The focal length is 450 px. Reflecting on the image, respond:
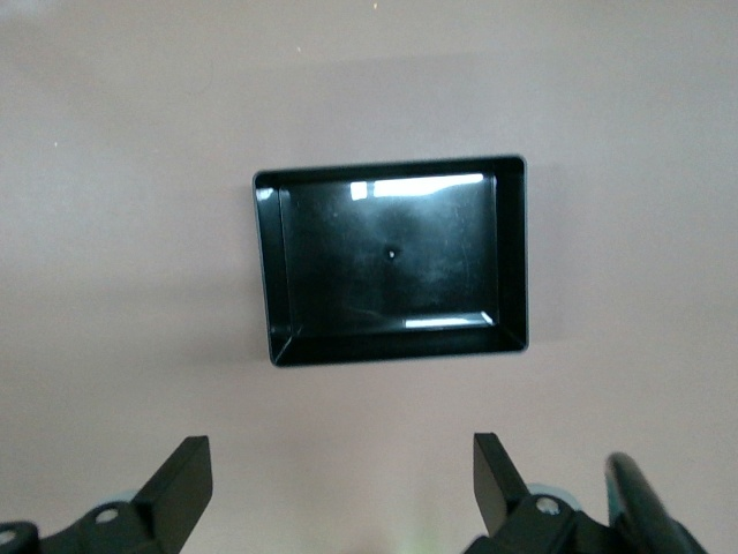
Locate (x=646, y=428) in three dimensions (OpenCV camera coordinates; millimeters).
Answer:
(411, 225, 663)

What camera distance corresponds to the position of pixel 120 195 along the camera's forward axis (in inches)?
24.22

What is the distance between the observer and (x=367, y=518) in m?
0.689

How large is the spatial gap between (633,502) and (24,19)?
31.77 inches

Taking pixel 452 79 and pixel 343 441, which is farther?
pixel 343 441

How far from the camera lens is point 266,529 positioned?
692 mm

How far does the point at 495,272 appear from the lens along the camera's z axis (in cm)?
62.8

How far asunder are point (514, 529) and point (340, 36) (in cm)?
61.7

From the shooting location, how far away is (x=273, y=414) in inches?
26.08

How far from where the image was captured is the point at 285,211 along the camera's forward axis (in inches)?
24.31

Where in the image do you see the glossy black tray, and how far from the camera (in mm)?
[392, 260], 627 mm

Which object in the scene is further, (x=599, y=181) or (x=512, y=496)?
(x=599, y=181)

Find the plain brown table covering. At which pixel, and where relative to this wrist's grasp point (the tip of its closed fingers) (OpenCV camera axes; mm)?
(127, 173), offset (-326, -205, 447)

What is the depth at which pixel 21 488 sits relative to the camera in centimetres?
68.2

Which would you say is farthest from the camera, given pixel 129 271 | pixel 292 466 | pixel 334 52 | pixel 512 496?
pixel 292 466

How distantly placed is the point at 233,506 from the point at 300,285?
0.364 m

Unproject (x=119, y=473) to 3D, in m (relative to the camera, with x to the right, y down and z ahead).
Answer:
(-0.387, 0.299, 0.678)

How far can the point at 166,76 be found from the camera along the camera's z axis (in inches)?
23.30

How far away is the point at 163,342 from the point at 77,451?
0.225 metres
